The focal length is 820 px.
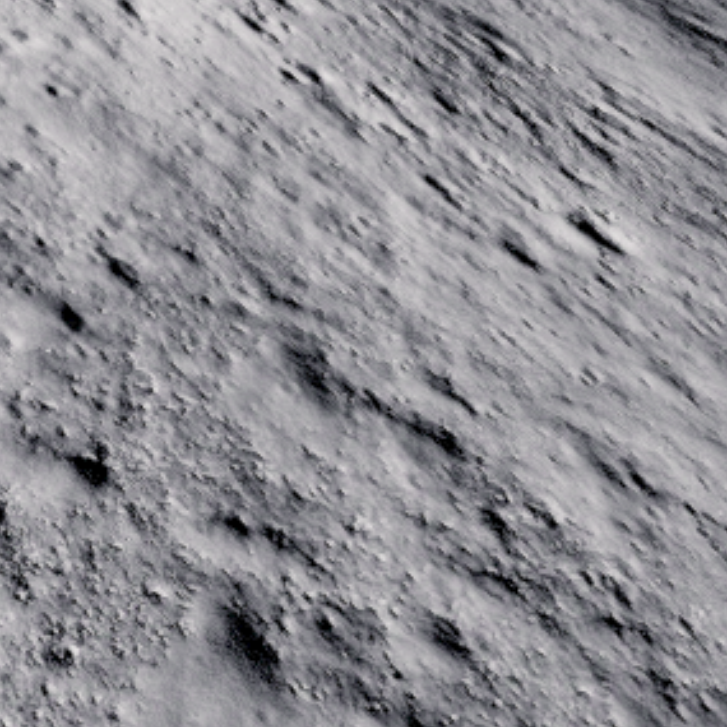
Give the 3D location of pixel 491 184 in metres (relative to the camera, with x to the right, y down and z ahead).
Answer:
(2.74, -3.58, 17.56)

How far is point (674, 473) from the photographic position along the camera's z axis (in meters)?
11.2

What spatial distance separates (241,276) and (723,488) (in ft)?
24.2

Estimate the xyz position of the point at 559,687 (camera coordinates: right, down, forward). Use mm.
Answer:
(1926, 3171, 7436)

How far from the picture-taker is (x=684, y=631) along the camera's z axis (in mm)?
8573

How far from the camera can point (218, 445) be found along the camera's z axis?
8625 millimetres

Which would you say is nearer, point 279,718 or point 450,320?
point 279,718

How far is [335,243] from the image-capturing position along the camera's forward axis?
42.7 feet

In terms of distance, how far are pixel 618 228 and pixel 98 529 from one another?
47.2 ft

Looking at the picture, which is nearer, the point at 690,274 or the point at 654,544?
the point at 654,544

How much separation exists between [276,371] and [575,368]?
199 inches

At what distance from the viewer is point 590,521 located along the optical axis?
31.7ft

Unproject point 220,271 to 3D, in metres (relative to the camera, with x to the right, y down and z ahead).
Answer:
(-1.76, -1.09, 11.21)

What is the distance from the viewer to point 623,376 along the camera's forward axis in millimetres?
12959

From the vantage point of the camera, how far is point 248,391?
31.1 feet

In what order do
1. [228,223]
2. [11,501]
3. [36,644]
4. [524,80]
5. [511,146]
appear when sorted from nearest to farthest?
[36,644] < [11,501] < [228,223] < [511,146] < [524,80]

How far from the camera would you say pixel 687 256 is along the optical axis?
60.8 ft

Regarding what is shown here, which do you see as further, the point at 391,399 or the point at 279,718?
the point at 391,399

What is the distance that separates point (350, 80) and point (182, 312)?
1071 centimetres

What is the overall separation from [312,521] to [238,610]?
4.60ft

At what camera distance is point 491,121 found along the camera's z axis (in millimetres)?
20997

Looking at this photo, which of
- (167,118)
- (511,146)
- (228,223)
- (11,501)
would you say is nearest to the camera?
(11,501)

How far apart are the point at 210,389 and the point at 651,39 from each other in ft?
120
